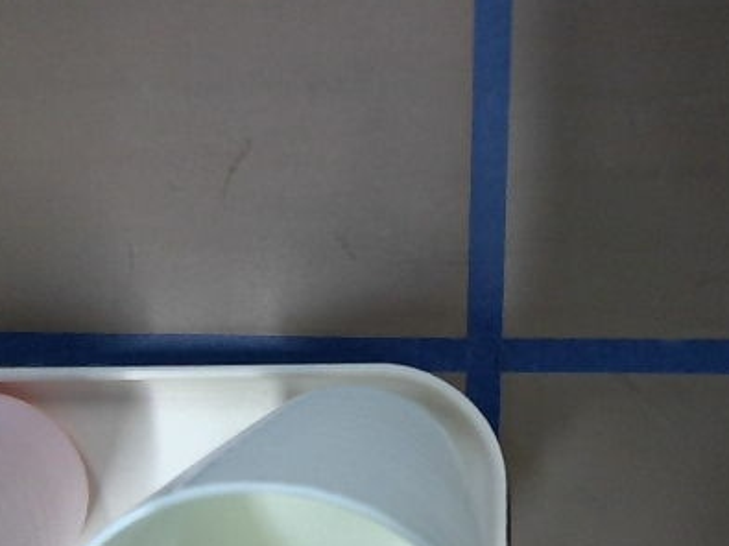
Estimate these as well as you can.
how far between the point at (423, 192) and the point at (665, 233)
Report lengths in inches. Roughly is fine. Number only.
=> 3
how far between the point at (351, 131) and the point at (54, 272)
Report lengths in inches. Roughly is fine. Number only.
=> 4
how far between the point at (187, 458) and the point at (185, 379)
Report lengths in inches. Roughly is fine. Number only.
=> 1
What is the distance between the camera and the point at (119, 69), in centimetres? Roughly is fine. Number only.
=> 25
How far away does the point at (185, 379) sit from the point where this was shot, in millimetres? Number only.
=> 256
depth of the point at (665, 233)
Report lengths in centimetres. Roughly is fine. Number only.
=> 24
